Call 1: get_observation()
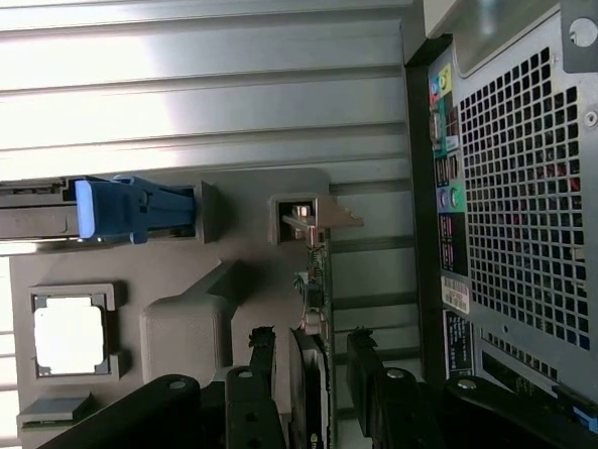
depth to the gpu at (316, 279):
21.7 cm
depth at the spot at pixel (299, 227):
20.7 cm
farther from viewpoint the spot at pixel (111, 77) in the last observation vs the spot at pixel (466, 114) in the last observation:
the spot at pixel (111, 77) in the last observation
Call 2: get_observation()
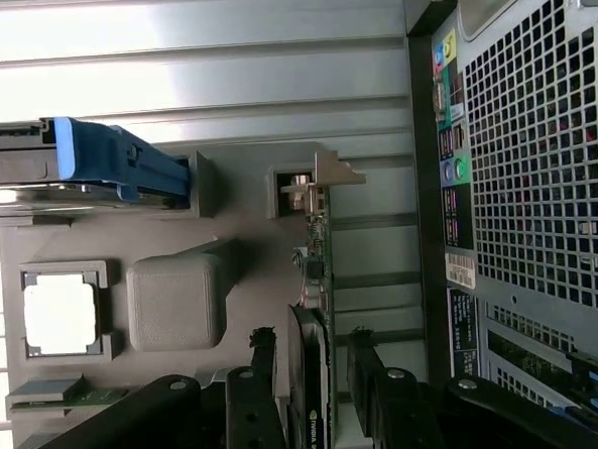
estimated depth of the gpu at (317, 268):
19.4 cm
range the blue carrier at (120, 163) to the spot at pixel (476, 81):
17.8 cm
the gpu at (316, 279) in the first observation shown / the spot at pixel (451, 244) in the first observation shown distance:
9.0 cm
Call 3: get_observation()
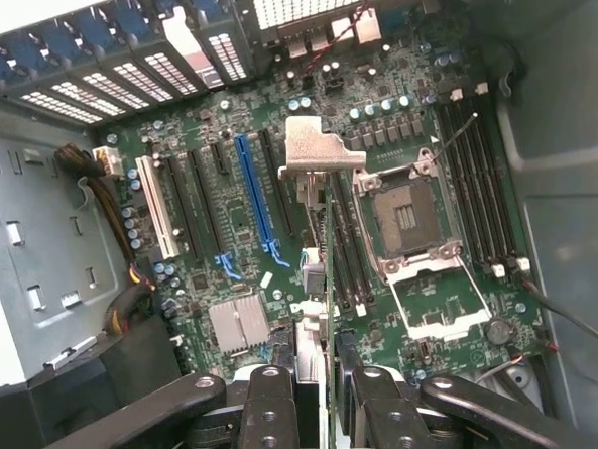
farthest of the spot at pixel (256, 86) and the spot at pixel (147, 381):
the spot at pixel (256, 86)
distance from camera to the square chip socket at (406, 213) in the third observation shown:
33.0 cm
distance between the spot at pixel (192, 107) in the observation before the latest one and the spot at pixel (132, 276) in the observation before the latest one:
17.3 cm
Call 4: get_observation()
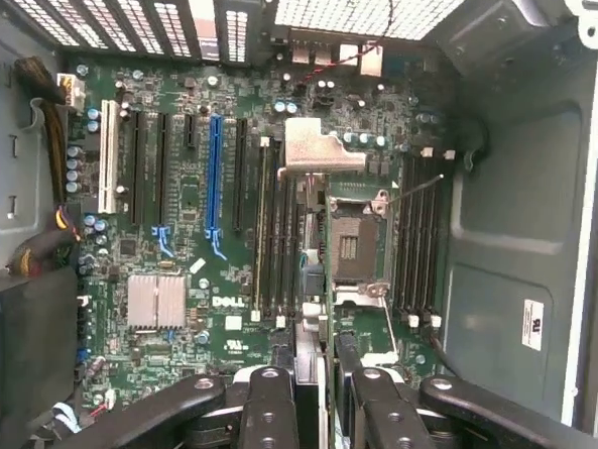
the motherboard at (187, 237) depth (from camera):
32.1 cm
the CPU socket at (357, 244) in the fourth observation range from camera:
34.0 cm
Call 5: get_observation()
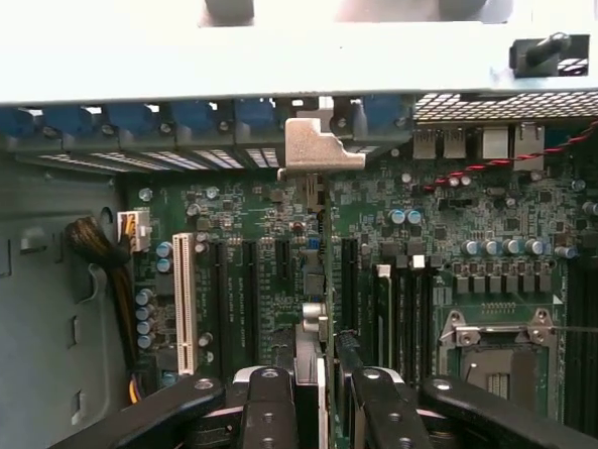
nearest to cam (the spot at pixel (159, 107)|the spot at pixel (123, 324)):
the spot at pixel (159, 107)
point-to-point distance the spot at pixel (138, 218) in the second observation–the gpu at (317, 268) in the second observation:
13.4 cm
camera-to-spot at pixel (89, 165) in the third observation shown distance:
27.4 cm
